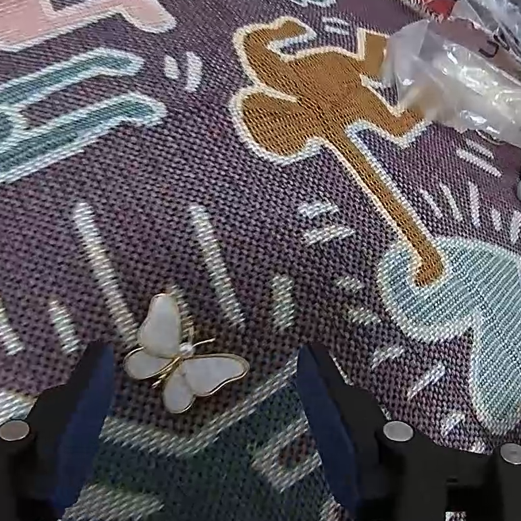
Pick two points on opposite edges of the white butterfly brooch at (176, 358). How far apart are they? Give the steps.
True span ≈ 3.4 cm
Edge pixels: (140, 326), (214, 392)
Apparent span = sqrt((214 - 140)^2 + (392 - 326)^2) = 99 px
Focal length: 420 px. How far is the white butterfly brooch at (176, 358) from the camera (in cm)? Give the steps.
Depth = focal length * true span / apparent span = 420 * 3.4 / 99 = 14.4 cm
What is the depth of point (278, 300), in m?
0.160
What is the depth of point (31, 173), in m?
0.167
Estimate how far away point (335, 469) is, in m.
0.078
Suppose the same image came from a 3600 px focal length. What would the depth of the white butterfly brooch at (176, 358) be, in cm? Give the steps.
Depth = focal length * true span / apparent span = 3600 * 3.4 / 99 = 123.6 cm
